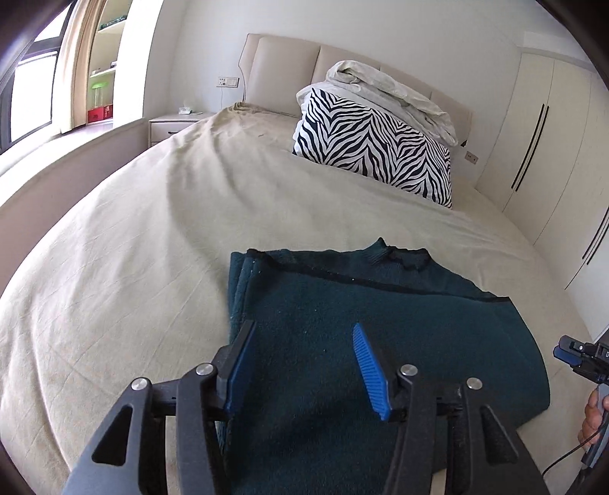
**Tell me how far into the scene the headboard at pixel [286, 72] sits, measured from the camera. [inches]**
It's roughly 47.1 inches from the lens.

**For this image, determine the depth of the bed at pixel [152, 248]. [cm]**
I'd say 23.5 centimeters.

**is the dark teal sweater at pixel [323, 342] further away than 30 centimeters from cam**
no

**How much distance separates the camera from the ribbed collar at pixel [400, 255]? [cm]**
Roughly 34.9 centimeters.

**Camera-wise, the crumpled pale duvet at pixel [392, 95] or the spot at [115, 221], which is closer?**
The spot at [115, 221] sits closer.

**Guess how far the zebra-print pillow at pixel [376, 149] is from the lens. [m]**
0.660 meters, roughly.

